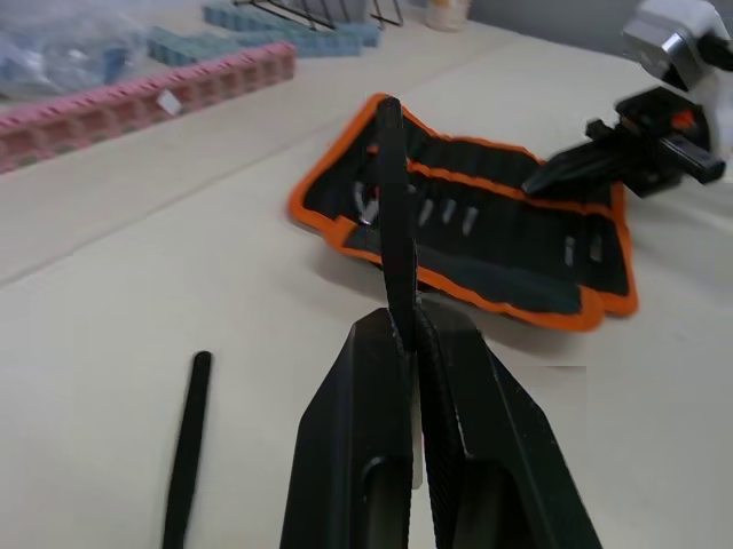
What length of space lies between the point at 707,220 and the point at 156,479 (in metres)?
0.384

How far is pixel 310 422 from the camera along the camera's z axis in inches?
2.62

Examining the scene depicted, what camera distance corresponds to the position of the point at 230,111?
414mm

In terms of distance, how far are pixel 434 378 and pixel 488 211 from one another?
0.823 feet

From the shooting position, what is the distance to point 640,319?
0.247m

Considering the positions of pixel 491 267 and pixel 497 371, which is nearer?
pixel 497 371

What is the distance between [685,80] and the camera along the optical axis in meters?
0.255

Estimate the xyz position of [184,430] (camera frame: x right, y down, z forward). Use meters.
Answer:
(-0.073, 0.064, 0.181)

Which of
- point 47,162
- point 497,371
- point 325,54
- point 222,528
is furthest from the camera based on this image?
point 325,54

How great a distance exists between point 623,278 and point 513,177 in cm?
11.1

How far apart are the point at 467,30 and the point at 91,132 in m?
0.564

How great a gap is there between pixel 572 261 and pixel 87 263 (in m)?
0.284

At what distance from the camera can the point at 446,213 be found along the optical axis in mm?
300

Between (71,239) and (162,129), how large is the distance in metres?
0.149

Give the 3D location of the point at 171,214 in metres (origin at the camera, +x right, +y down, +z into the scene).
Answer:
(-0.128, -0.038, 0.294)

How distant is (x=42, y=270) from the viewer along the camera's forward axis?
0.248 metres

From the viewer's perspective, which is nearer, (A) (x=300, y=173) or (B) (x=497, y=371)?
(B) (x=497, y=371)

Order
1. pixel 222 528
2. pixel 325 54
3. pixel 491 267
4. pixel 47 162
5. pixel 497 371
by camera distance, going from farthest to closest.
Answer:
pixel 325 54
pixel 47 162
pixel 491 267
pixel 222 528
pixel 497 371

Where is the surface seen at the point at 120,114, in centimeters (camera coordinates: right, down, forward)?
(-18.6, -12.0, 33.9)

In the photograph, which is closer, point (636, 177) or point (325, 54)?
point (636, 177)

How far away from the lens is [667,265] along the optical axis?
0.933 feet

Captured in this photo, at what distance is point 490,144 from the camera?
369mm

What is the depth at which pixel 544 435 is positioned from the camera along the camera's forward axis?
0.205 ft
